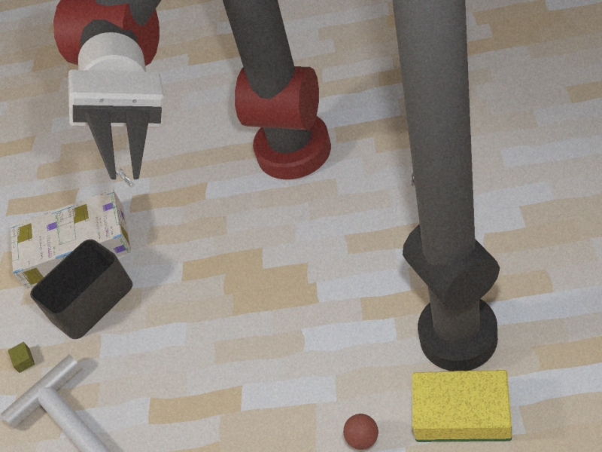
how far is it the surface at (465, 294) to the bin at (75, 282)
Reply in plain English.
approx 57.6 cm
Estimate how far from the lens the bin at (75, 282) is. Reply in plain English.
117.3 cm or so.
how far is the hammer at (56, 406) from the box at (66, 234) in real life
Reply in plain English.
Approximately 26.6 cm.
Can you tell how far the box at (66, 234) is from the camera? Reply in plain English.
About 119.6 cm from the camera.
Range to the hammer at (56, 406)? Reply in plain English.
It's 103.9 cm away.
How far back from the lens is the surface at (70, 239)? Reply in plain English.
The camera is 118.9 cm from the surface at (70, 239).
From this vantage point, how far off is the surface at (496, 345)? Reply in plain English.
Close to 98.7 cm.
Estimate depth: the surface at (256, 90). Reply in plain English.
About 113.3 cm.
